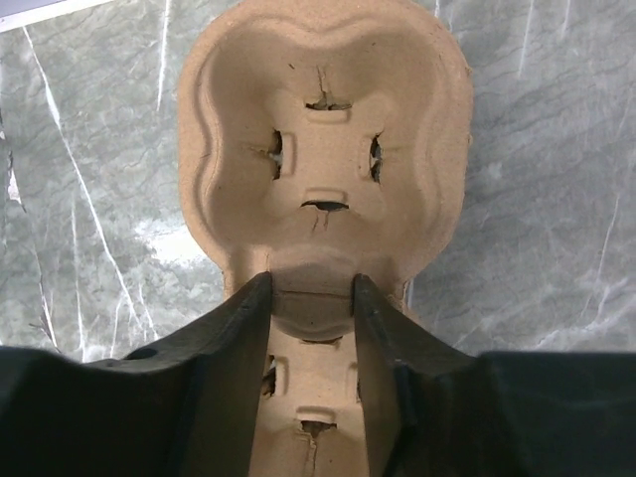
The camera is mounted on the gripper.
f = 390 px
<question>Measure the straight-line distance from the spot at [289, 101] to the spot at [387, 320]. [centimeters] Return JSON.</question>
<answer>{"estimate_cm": 11.0}</answer>
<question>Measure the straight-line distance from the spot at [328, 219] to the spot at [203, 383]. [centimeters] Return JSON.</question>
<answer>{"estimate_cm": 10.7}</answer>
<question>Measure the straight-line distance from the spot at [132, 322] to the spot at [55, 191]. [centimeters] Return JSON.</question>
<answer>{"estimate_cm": 9.1}</answer>
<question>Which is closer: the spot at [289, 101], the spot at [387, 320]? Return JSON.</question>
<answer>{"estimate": "spot at [387, 320]"}</answer>
